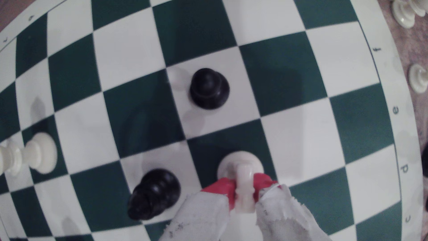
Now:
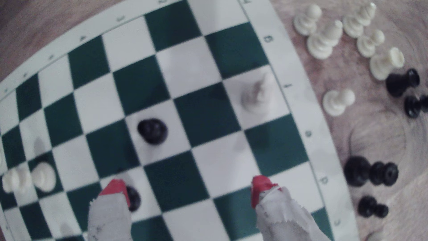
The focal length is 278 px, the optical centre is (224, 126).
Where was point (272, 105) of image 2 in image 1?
[361, 71]
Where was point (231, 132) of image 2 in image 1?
[314, 99]
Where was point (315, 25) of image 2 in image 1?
out of view
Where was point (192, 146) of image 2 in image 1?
[262, 114]
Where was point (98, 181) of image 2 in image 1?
[118, 161]
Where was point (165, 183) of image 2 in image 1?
[219, 164]
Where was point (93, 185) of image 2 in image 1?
[111, 167]
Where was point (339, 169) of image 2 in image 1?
[418, 157]
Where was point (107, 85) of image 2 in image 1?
[144, 23]
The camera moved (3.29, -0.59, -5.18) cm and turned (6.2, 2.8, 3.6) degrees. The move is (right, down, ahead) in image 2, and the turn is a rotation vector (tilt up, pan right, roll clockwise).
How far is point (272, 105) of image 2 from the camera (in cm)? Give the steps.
In image 1: (361, 71)
Lens distortion: too large to triangulate
Estimated depth ≈ 18.6 cm
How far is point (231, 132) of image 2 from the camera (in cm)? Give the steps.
In image 1: (314, 99)
Lens distortion: too large to triangulate
Estimated depth ≈ 18.4 cm
